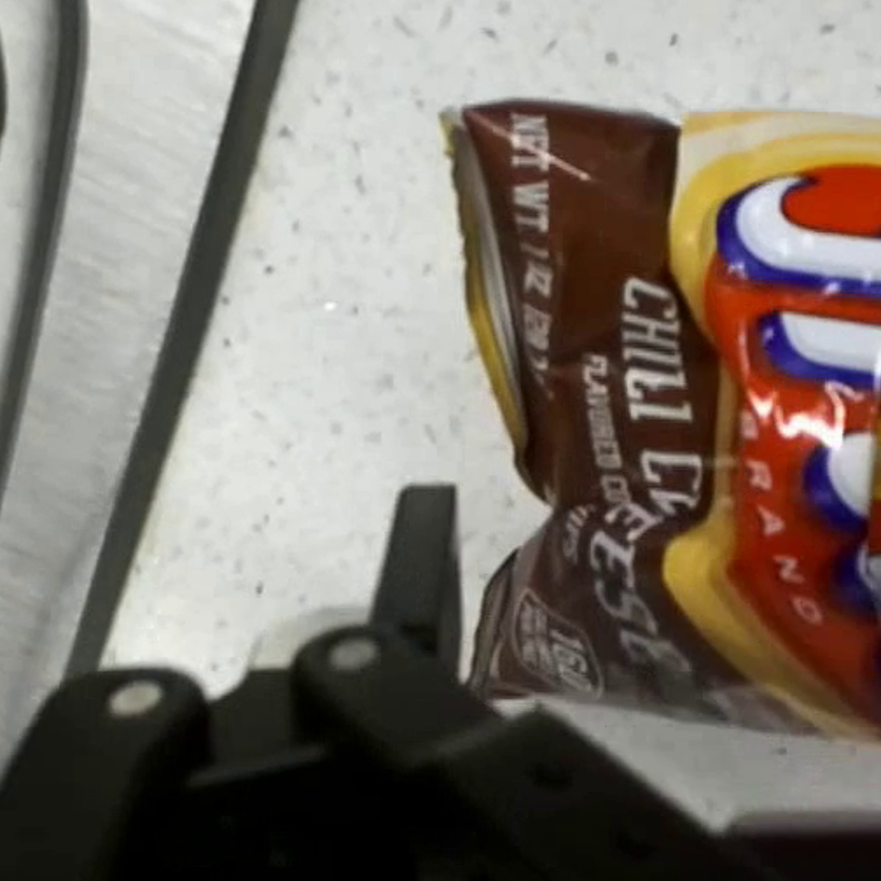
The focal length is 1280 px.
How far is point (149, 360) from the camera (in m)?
0.241
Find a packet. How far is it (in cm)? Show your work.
Pixel: (789, 574)
Edges: (793, 730), (822, 115)
Size in the image = sqrt((822 - 793)^2 + (730 - 115)^2) = 616 px
Real size ≈ 8.4 cm
Distance = focal length * real size / size in the image = 1280 * 8.4 / 616 = 17.5 cm
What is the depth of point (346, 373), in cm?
23.8
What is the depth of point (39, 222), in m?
0.240
